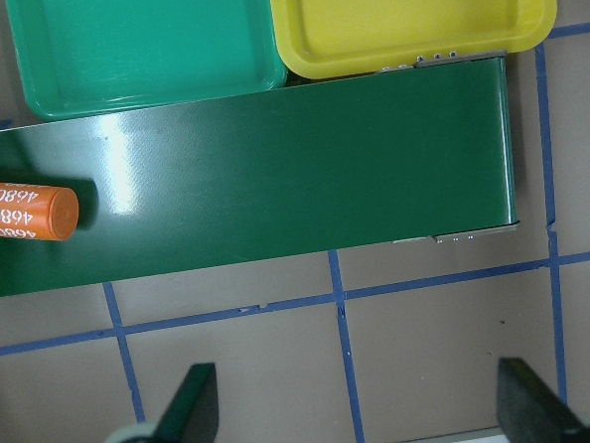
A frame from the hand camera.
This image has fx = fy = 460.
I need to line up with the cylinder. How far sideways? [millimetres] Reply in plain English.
It comes to 250 mm left.
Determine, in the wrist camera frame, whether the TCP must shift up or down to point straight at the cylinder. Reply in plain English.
Up from the camera's view.
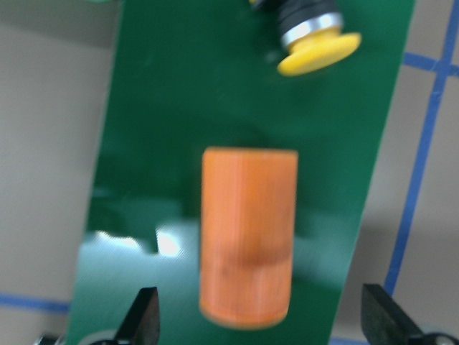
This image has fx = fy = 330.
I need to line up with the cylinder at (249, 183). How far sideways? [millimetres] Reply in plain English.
It comes to 4 mm left.
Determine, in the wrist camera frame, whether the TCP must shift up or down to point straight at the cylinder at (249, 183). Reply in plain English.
Up from the camera's view.
